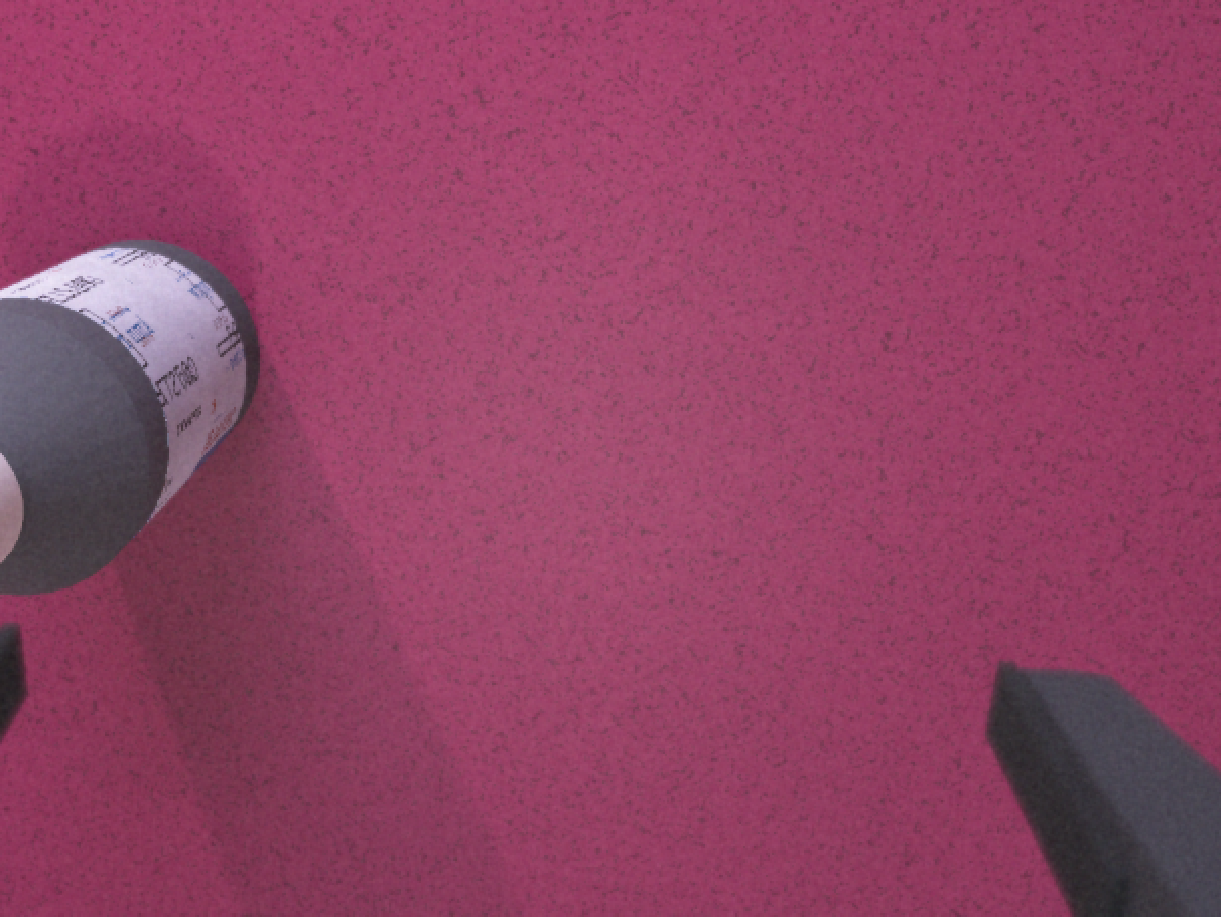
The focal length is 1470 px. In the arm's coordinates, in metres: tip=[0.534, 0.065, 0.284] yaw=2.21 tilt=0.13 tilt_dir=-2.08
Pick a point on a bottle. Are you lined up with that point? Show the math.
Bottle: pixel (43, 426)
Spot straight below the gripper: (587, 201)
Error right in the picture ≈ -0.096 m
Error up in the picture ≈ -0.031 m
Picture right, in the arm's axes = (cos(yaw), sin(yaw)) = (cos(2.21), sin(2.21)) = (-0.597, 0.803)
Picture up, in the arm's axes = (-sin(yaw), cos(yaw)) = (-0.803, -0.597)
Move = error right × picture right + error up × picture up = -0.096 × (-0.597, 0.803) + (-0.031) × (-0.803, -0.597) = (0.082, -0.059) m
New position = tip + move = (0.534, 0.065) + (0.082, -0.059) = (0.616, 0.006) m
Length of the move = √(0.082² + (-0.059)²) = 0.101 m
Lined up (within 0.02 m)? 0.101 ≥ 0.02, so no
